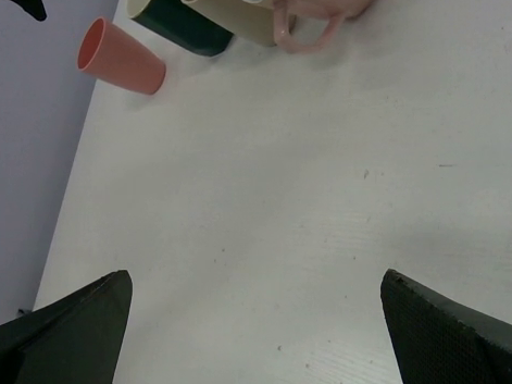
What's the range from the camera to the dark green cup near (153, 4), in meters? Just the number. 0.451
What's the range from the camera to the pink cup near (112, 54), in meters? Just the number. 0.560
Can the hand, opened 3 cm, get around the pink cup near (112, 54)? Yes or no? no
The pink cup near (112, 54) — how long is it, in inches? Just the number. 4.8
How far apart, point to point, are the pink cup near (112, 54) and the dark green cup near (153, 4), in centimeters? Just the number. 13.6
